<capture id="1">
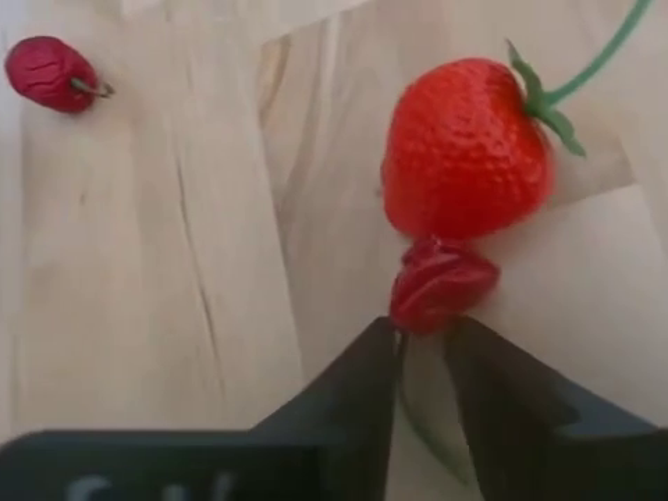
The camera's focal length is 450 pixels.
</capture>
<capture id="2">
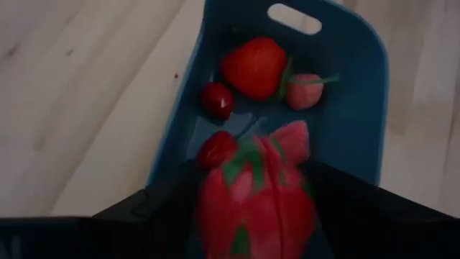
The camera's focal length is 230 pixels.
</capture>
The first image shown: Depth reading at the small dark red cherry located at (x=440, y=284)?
3.4 inches
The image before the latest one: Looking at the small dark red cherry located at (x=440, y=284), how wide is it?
0.9 inches
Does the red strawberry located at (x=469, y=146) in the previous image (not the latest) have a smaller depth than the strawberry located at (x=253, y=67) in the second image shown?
Yes
